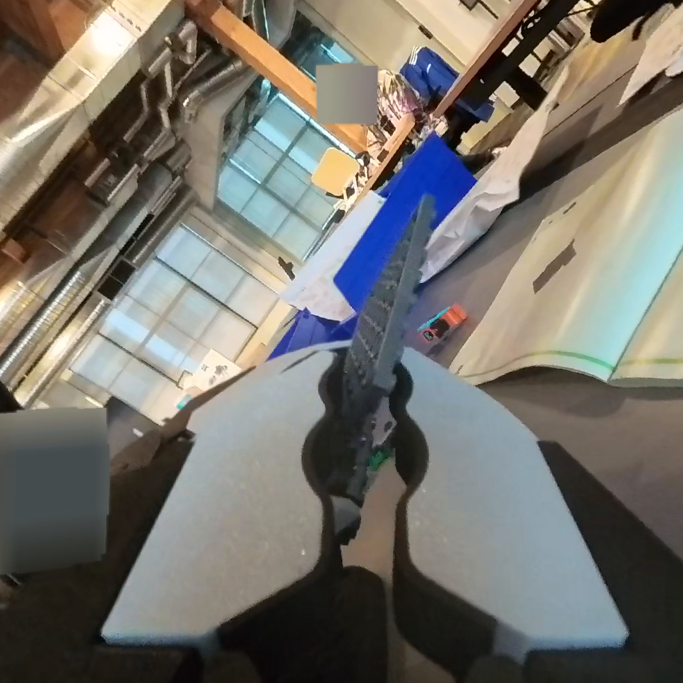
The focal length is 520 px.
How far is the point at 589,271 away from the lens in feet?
0.922

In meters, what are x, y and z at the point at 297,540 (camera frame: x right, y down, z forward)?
(-0.006, 0.030, 0.074)

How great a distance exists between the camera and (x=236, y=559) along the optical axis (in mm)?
71

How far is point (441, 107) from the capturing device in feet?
7.669

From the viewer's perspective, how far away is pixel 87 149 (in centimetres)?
494.0

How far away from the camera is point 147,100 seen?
5.044 metres

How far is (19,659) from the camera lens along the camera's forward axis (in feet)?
0.194

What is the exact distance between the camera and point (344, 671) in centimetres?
24.7

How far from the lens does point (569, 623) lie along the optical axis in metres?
0.060

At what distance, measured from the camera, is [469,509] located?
0.078 meters

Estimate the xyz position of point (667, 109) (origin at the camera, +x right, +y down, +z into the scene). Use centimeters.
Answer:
(24.0, -16.6, 38.3)

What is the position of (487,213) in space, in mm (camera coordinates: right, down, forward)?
(155, -129, 546)
